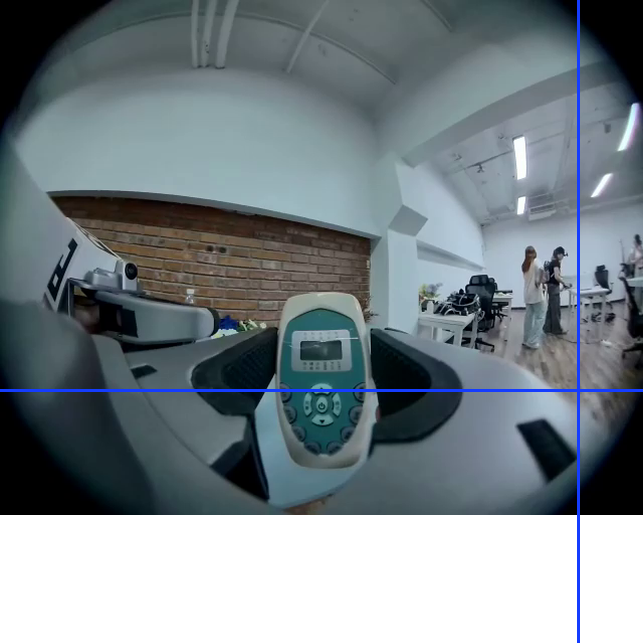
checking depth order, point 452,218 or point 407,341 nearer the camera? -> point 407,341
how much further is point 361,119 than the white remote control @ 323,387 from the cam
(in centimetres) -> 124.2 centimeters
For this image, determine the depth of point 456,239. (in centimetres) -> 199.2 centimeters
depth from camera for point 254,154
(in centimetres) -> 75.3 centimeters
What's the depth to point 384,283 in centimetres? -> 108.9 centimeters
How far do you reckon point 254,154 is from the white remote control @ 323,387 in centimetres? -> 104.5 centimeters
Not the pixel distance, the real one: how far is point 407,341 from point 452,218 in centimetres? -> 295.9 centimeters
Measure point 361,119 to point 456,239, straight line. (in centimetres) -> 224.5 centimeters
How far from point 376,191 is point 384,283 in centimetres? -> 76.2 centimeters
